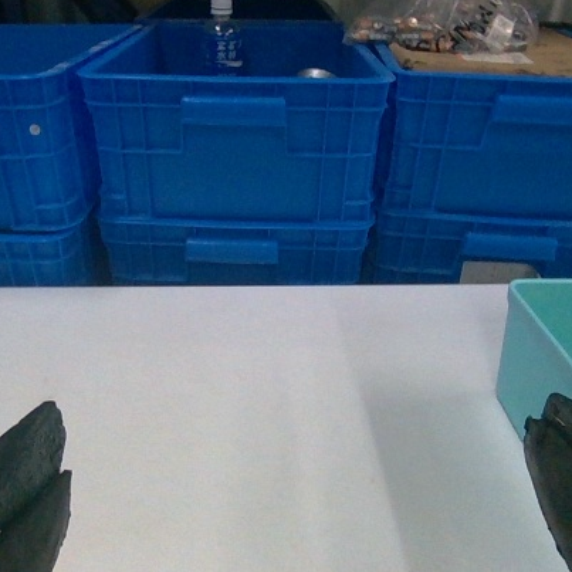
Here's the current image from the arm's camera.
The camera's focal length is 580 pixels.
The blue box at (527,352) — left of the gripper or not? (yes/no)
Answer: no
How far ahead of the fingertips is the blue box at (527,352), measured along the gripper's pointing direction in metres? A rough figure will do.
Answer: approximately 0.24 m
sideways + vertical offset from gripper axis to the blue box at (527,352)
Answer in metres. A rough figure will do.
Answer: right: 0.19 m, down: 0.18 m
